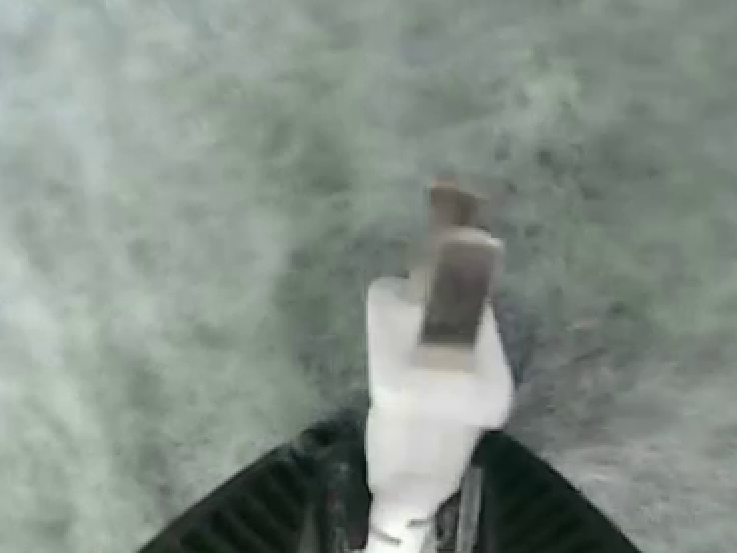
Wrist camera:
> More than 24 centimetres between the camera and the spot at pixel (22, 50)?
Nope.
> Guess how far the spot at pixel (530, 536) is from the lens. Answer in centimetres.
Approx. 10.1 centimetres.
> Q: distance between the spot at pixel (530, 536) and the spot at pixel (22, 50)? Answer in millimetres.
Approx. 77 millimetres.
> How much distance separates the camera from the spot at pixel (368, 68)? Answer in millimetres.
Approx. 97 millimetres.
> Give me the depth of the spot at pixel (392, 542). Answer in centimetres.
Approx. 11.3 centimetres.
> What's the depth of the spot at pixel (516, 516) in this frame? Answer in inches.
Approx. 4.1 inches.
